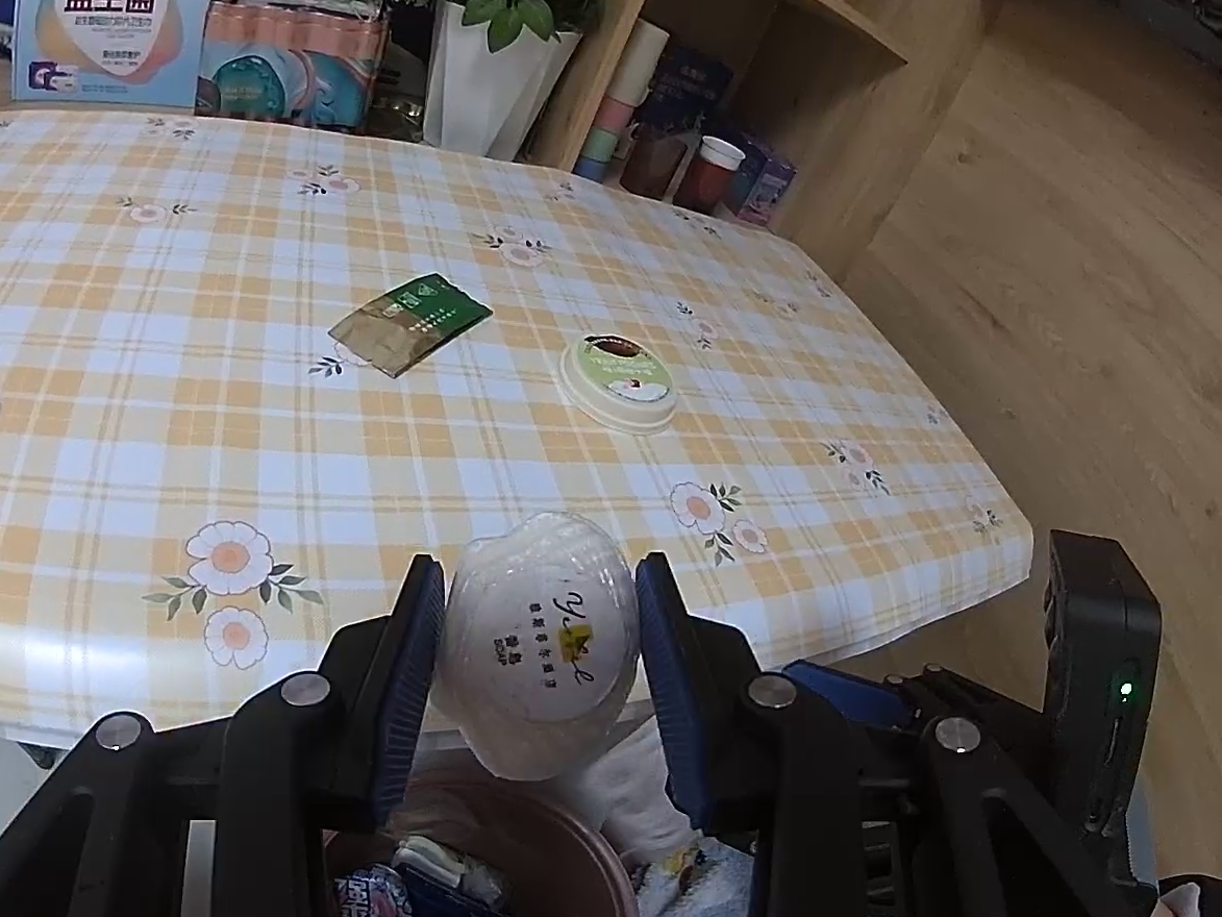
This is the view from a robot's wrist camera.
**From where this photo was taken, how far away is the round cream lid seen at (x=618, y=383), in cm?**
It's roughly 41.5cm from the lens.

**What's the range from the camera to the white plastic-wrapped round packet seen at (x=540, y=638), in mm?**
About 112mm from the camera.

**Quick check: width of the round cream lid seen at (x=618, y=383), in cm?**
Probably around 8.4cm.

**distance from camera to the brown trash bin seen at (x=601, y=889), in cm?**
That's 39.4cm.

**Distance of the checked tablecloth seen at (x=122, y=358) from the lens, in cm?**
Looks like 30.3cm.

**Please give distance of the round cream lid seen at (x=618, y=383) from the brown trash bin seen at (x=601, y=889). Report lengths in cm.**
My estimate is 39.2cm.

